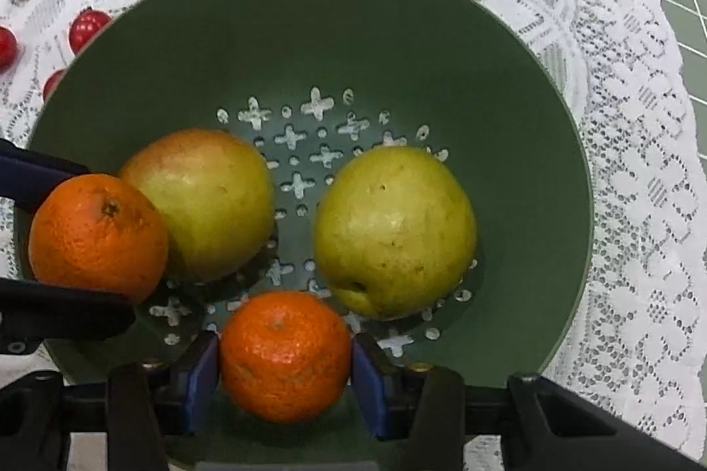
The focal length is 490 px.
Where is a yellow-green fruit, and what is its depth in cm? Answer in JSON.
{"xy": [393, 237], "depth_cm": 16.1}
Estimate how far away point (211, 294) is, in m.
0.22
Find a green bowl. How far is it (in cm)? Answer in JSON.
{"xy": [321, 57], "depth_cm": 22.4}
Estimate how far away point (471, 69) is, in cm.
18.1
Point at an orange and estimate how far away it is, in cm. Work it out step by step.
Position in the image: (285, 343)
Opposite edges: (285, 292), (285, 422)
Size in pixels = 422 − 292 = 130 px
True size ≈ 3.8 cm
Depth = focal length × true size ÷ size in pixels = 490 × 3.8 ÷ 130 = 14.3 cm
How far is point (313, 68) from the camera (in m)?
0.23
